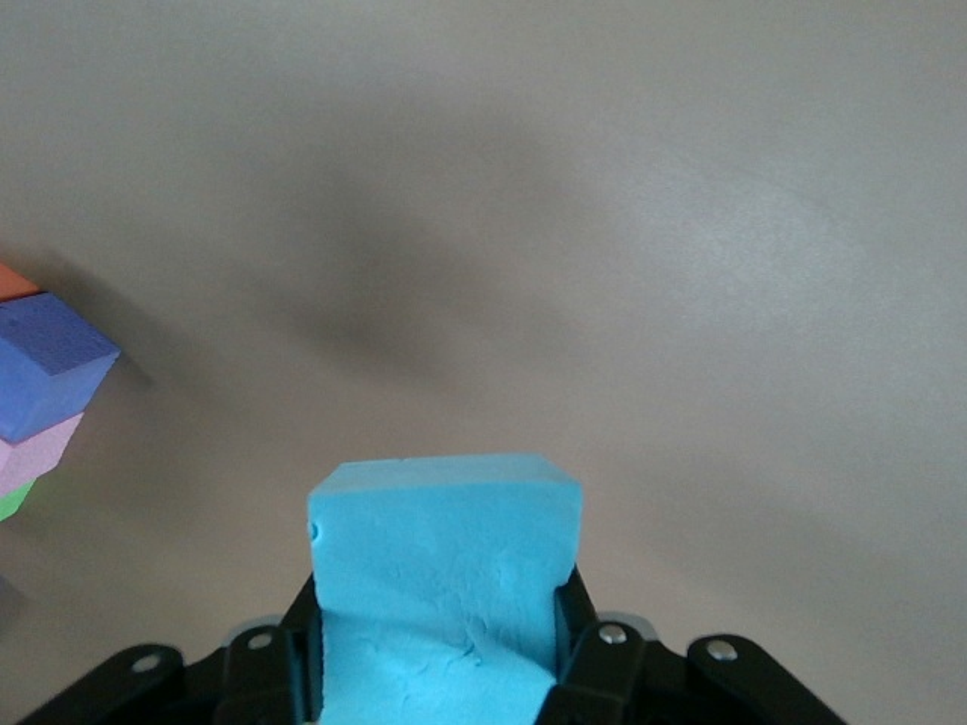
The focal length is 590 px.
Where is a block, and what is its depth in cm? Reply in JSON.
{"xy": [444, 555], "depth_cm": 12.8}
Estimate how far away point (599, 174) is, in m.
0.324
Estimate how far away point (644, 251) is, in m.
0.333
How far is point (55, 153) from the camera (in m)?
0.363
